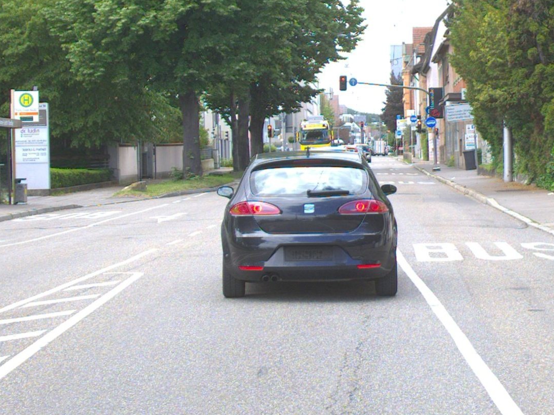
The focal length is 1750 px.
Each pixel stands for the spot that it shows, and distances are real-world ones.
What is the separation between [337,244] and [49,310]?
8.92ft

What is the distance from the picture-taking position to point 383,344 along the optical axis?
495 inches

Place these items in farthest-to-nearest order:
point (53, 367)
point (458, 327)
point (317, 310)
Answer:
1. point (317, 310)
2. point (458, 327)
3. point (53, 367)

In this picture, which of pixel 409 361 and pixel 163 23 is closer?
pixel 409 361

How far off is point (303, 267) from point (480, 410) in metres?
6.78

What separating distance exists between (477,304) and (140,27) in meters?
54.4

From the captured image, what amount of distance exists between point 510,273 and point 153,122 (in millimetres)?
56808

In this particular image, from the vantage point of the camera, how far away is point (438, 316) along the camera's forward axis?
14.6 metres

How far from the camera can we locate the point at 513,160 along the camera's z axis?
65.0m

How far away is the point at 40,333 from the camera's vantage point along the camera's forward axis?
1347 cm

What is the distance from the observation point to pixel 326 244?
16267mm

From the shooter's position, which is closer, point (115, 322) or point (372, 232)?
point (115, 322)

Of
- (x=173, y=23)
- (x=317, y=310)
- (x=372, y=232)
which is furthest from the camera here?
(x=173, y=23)

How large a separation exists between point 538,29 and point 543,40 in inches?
18.7

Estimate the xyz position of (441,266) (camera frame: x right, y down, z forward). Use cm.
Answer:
(191, 68, 2031)

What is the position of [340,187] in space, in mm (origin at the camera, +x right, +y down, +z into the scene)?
(595, -183, 16311)

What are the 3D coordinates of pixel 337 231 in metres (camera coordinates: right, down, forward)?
(0.56, 0.22, 16.27)

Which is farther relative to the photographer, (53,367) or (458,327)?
(458,327)

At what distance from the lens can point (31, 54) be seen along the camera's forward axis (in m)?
78.1

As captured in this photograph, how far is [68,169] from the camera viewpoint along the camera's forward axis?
204 feet

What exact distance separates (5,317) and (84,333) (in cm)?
157

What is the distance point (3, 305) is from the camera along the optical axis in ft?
53.0

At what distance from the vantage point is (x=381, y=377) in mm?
10865
